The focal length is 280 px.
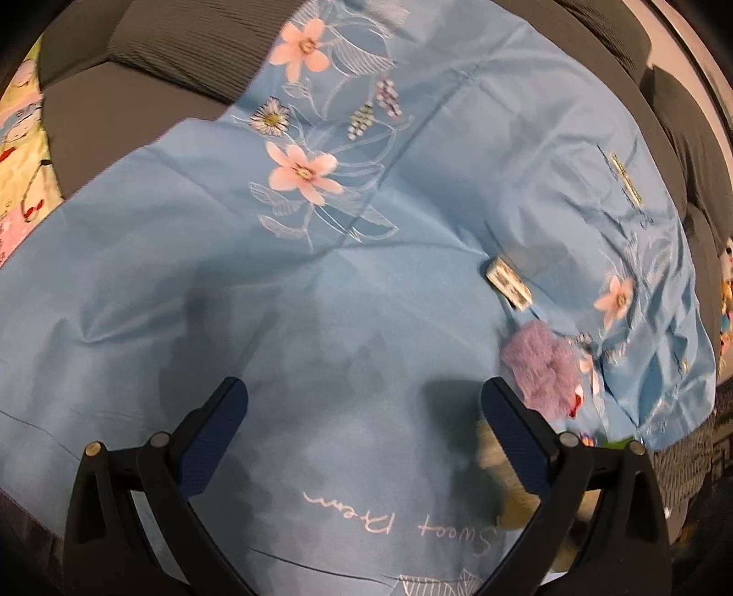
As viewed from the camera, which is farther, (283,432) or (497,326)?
(497,326)

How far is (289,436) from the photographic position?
6.16 inches

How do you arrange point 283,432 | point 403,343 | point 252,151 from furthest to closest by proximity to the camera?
point 252,151 → point 403,343 → point 283,432

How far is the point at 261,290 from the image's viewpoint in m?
0.193

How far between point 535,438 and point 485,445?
0.179 m

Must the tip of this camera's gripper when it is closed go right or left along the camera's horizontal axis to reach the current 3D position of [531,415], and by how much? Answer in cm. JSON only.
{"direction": "right", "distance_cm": 5.6}

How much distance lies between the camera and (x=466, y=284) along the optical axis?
332mm

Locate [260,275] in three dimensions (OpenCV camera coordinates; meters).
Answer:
(-0.081, -0.019, 0.201)

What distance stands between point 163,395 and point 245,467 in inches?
2.57

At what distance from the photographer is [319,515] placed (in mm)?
135

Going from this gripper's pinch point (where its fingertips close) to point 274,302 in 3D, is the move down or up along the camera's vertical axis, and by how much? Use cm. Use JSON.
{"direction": "up", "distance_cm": 3.3}

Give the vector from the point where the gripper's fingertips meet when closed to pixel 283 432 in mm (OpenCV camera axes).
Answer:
(-52, 47, 25)

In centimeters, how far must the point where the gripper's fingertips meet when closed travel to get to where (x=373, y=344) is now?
9.2

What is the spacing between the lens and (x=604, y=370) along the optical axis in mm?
423

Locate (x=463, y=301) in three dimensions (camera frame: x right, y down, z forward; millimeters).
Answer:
(110, 2, 311)

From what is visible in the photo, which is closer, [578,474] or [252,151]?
[578,474]

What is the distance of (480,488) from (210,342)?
0.246 m

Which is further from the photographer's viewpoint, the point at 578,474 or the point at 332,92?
the point at 332,92

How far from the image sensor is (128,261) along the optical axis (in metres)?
0.146

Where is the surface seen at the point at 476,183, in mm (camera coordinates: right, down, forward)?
(140, -149, 319)

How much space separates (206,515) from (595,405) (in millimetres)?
556

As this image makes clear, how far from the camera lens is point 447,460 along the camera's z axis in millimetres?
196

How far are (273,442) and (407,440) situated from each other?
0.099 m

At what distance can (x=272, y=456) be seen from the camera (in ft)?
0.472

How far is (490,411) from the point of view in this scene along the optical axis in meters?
0.100

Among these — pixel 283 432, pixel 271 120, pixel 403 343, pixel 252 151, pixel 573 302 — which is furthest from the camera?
pixel 573 302

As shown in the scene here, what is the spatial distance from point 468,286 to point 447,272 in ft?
0.118
